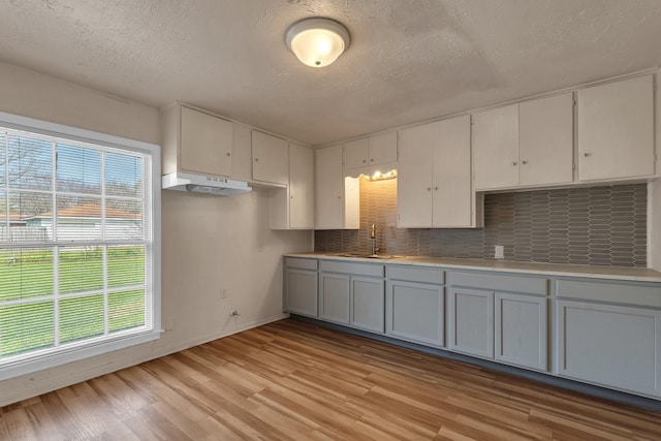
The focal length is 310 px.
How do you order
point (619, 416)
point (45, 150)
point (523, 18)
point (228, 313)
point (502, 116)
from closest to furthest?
point (523, 18)
point (619, 416)
point (45, 150)
point (502, 116)
point (228, 313)

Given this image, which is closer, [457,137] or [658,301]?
[658,301]

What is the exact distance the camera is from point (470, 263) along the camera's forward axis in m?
3.07

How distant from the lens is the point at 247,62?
2.26 m

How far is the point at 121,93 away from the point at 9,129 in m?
0.84

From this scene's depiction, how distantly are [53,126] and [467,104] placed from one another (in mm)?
3581

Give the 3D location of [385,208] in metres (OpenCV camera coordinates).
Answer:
(0.74, -0.17, 4.19)

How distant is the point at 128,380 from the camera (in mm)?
2637

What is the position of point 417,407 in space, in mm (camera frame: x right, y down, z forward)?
(620, 1327, 2225)

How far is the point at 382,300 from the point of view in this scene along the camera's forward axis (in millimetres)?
3479

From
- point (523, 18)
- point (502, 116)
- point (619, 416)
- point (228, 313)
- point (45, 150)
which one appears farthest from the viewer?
point (228, 313)

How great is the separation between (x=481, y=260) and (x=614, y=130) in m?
1.56

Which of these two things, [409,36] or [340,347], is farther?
[340,347]

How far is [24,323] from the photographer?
2395mm

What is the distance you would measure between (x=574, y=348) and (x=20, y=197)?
4.41 meters

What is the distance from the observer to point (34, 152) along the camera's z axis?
2.46 meters

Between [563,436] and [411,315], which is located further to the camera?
[411,315]

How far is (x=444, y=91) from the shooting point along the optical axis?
2740 millimetres

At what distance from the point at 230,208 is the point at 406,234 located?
2.20m

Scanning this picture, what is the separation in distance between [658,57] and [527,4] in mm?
1342

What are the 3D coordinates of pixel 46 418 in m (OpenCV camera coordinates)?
(-1.90, 1.33, 2.10)

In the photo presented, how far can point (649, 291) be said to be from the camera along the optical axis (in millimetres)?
2174

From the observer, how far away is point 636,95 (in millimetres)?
2391
